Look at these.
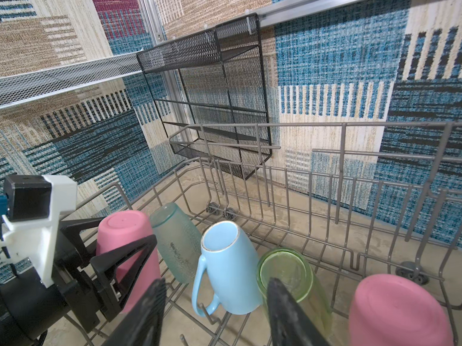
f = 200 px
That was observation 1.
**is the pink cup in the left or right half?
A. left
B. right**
B

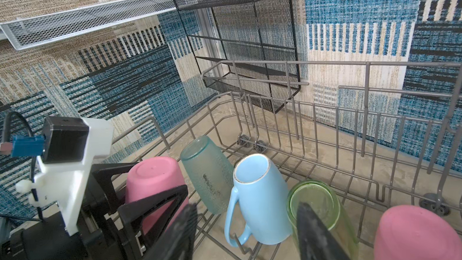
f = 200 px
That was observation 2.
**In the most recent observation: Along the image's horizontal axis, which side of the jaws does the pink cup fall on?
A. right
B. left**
A

